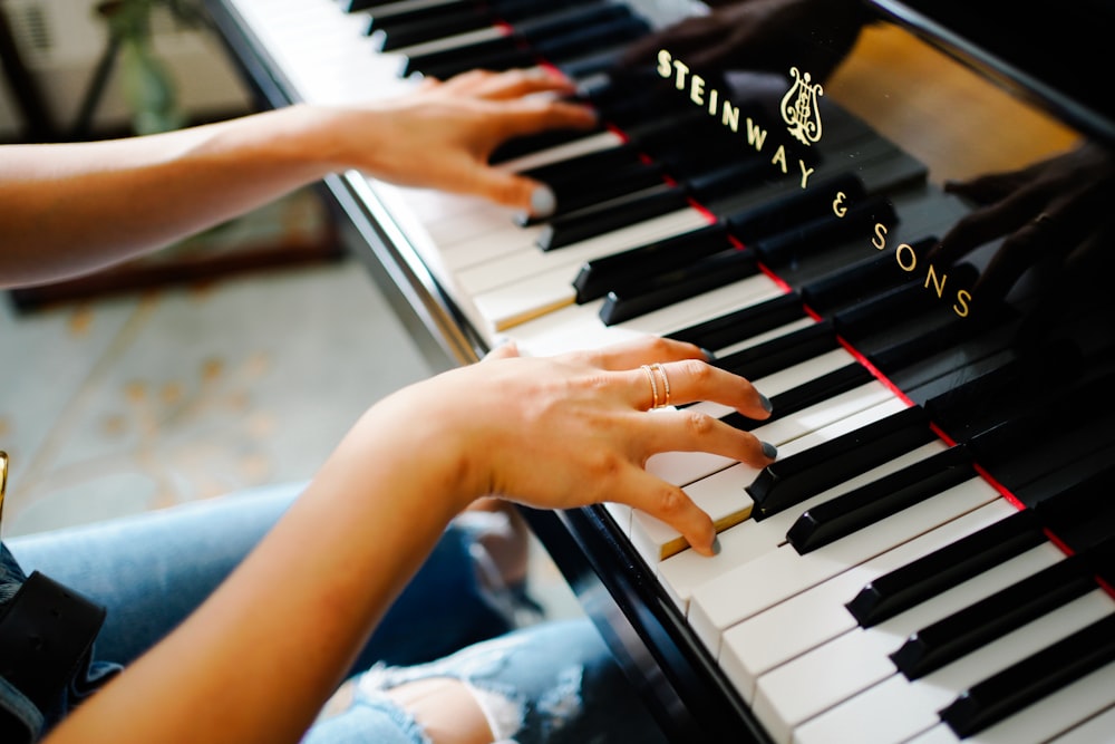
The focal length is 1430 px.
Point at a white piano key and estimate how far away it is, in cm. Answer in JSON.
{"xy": [823, 560], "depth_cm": 56.5}
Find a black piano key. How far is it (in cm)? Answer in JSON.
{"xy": [992, 617], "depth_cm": 54.8}
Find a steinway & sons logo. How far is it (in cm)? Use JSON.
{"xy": [808, 136], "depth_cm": 61.2}
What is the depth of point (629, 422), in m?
0.57
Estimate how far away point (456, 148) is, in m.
0.72
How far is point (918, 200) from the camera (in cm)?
57.1
